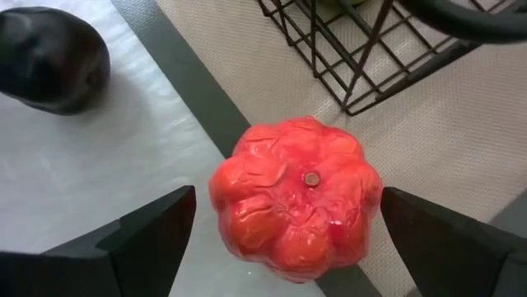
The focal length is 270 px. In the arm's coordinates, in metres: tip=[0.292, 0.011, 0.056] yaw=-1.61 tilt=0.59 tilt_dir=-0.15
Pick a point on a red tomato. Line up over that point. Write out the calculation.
Red tomato: at (295, 188)
Going straight down, the gripper lands at: (290, 197)
Gap right in the image ≈ 0.001 m
Gap up in the image ≈ 0.003 m
Image right, in the arm's axes = (cos(yaw), sin(yaw)) = (cos(-1.61), sin(-1.61)) = (-0.039, -0.999)
Image up, in the arm's axes = (-sin(yaw), cos(yaw)) = (0.999, -0.039)
Move = gap right · image right + gap up · image up = 0.001 · (-0.039, -0.999) + 0.003 · (0.999, -0.039) = (0.003, -0.001) m
Goal = tip + move = (0.292, 0.011) + (0.003, -0.001) = (0.295, 0.010) m
Distance to move = √(0.003² + (-0.001)²) = 0.003 m
Already lined up (within 0.02 m)? 0.003 < 0.02, so yes
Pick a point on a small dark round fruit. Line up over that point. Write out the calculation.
Small dark round fruit: at (53, 49)
Going straight down, the gripper lands at: (290, 197)
Gap right in the image ≈ -0.115 m
Gap up in the image ≈ 0.073 m
Image right, in the arm's axes = (cos(yaw), sin(yaw)) = (cos(-1.61), sin(-1.61)) = (-0.039, -0.999)
Image up, in the arm's axes = (-sin(yaw), cos(yaw)) = (0.999, -0.039)
Move = gap right · image right + gap up · image up = -0.115 · (-0.039, -0.999) + 0.073 · (0.999, -0.039) = (0.077, 0.112) m
Goal = tip + move = (0.292, 0.011) + (0.077, 0.112) = (0.369, 0.123) m
Distance to move = √(0.077² + 0.112²) = 0.136 m
Already lined up (within 0.02 m)? 0.136 ≥ 0.02, so no
